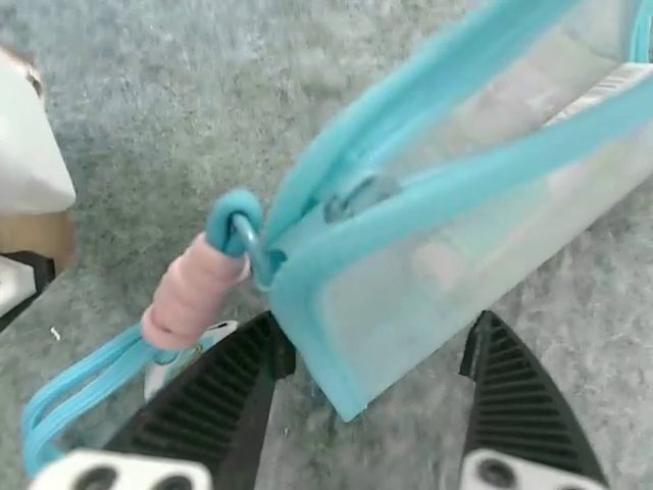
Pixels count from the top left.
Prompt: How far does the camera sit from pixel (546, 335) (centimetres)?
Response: 20.7cm

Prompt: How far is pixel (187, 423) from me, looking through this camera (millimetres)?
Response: 85mm

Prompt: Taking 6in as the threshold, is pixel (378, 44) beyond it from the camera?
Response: Yes

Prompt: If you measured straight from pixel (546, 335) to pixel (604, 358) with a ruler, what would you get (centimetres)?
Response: 3.3cm

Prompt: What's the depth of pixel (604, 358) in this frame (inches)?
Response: 8.4in

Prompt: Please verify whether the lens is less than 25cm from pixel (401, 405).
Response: Yes

